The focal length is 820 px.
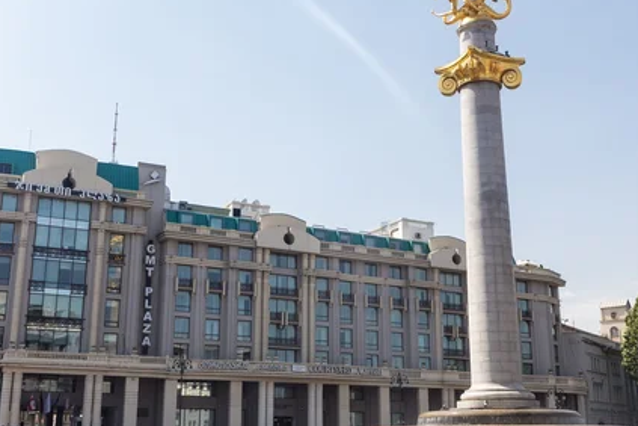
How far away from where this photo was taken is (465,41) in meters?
48.9

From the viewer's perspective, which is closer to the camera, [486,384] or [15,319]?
[486,384]

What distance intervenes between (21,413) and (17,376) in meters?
4.80

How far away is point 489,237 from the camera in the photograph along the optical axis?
44557mm

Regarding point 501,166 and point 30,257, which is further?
point 30,257

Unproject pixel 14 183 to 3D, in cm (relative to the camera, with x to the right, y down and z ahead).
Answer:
(-2937, -285, 7931)

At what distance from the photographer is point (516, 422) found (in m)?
40.6

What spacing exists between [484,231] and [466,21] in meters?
13.2

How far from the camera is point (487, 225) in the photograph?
44.7 meters

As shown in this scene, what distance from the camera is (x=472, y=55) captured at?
155 feet

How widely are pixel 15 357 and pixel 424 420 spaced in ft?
142

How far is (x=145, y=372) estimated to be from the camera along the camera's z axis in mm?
78907

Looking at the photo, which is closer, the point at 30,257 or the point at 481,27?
the point at 481,27

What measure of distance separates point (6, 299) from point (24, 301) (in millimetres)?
1745

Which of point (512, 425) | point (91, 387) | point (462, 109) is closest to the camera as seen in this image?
point (512, 425)

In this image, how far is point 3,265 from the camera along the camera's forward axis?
79.1 metres

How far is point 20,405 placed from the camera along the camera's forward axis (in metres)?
75.1

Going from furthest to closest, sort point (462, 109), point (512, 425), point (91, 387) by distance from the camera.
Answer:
point (91, 387)
point (462, 109)
point (512, 425)

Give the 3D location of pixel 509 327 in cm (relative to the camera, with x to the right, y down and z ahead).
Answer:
(1005, 600, 4377)

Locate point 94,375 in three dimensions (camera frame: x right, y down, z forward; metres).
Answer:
(-20.72, 14.94, 76.45)

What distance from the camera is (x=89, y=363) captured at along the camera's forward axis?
75912 millimetres

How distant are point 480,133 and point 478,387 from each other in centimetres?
1384

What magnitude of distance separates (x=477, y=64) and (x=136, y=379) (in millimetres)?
47658
